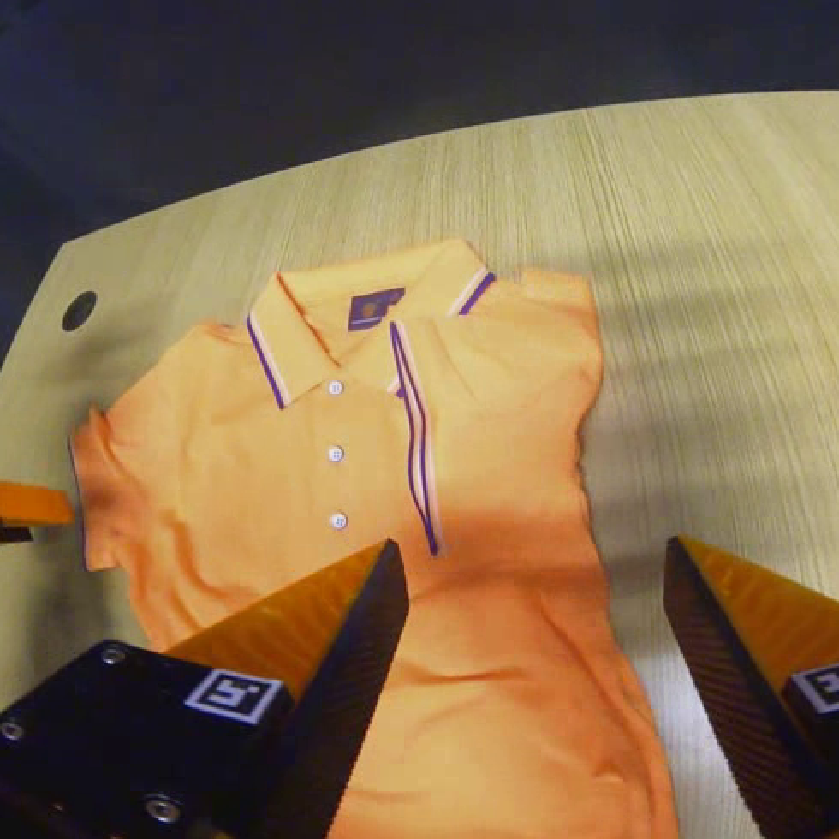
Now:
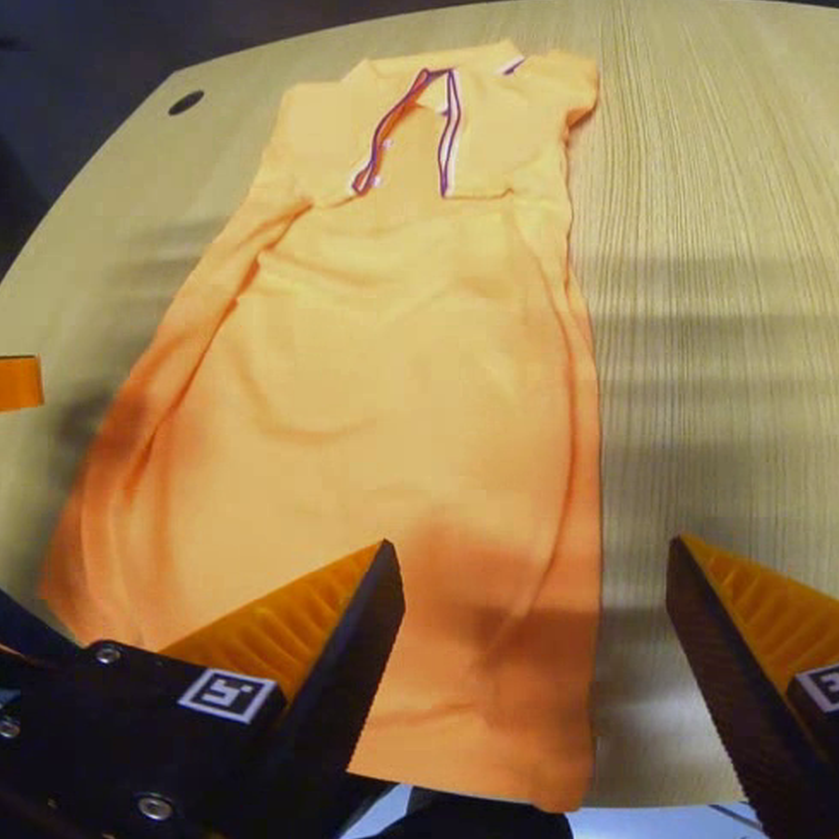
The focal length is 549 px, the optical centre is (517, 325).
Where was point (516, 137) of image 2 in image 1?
[519, 454]
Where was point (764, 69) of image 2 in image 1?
[808, 245]
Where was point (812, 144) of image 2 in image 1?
out of view
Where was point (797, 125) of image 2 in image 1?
out of view
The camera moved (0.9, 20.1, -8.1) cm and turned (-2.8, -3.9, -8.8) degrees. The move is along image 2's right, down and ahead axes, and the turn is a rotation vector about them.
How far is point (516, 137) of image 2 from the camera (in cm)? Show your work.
Match in image 1: (519, 454)
Lens distortion: too large to triangulate
Depth: about 34.6 cm
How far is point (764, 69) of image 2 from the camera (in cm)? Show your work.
Match in image 1: (808, 245)
Lens distortion: too large to triangulate
Depth: about 38.0 cm
